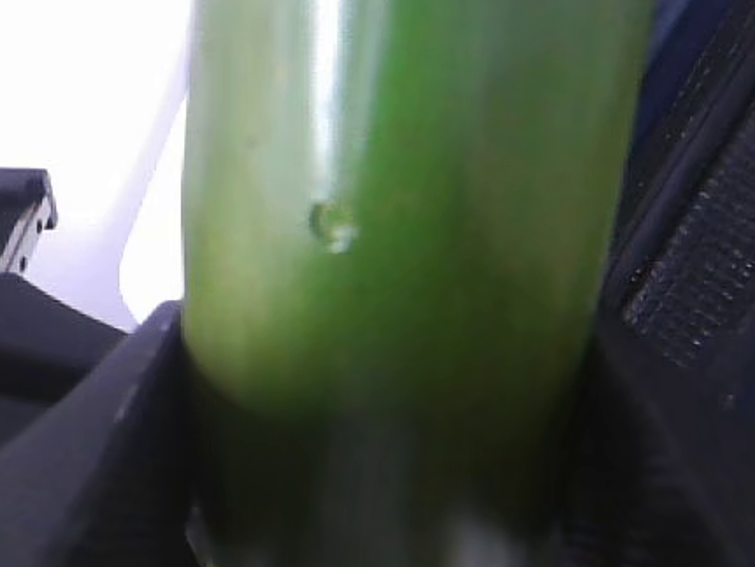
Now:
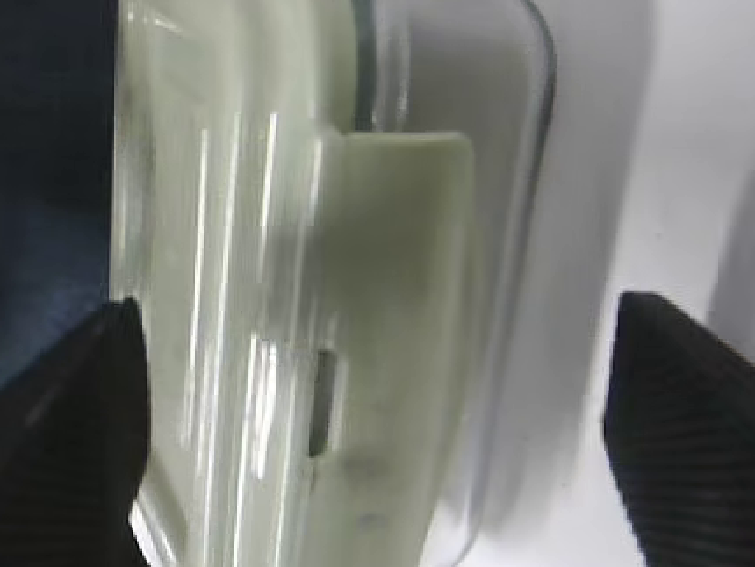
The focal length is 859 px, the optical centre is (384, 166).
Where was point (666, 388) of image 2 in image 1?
on the gripper
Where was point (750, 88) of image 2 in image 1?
out of view
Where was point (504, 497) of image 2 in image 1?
out of view
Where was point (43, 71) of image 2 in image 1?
out of view
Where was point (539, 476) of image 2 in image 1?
out of view
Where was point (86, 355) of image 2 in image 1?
on the gripper
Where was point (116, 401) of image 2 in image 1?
on the gripper
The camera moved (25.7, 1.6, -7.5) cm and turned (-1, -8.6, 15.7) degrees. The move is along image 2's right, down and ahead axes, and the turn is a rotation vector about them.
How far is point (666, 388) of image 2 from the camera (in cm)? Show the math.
Same point in image 1: it moves with the camera, so can't triangulate
Depth by eye: about 10.1 cm
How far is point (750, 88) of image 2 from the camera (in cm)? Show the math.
Same point in image 1: out of view, so can't triangulate
Depth by eye: about 12.2 cm
